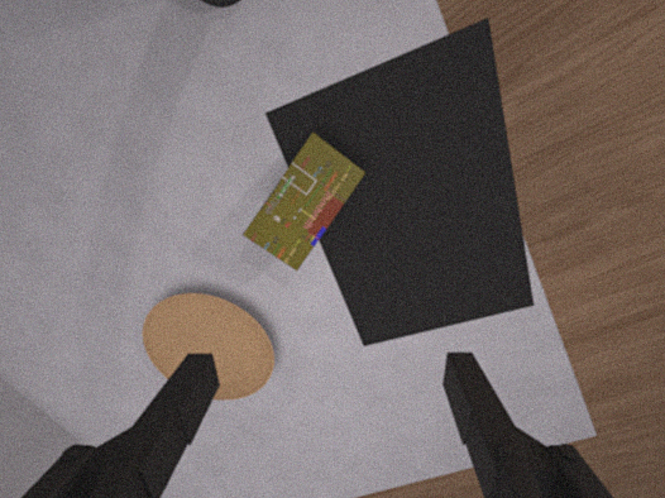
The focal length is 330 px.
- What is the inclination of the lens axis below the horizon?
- 67°
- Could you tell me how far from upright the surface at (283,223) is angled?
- 68°
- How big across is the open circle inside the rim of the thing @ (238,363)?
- 23 centimetres
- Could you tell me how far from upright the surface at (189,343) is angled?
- 90°
